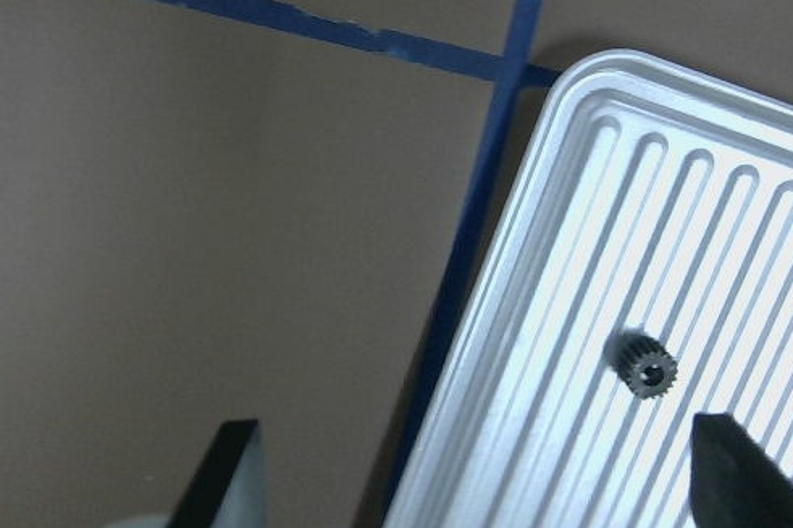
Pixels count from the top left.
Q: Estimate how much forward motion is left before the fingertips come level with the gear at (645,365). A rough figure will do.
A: Close to 5in.
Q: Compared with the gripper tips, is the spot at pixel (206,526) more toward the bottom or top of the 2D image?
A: The spot at pixel (206,526) is closer to the bottom edge than the gripper tips.
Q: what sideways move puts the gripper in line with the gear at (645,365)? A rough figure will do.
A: For the gear at (645,365): 3in right.
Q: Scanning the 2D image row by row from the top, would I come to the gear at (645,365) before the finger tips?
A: Yes.
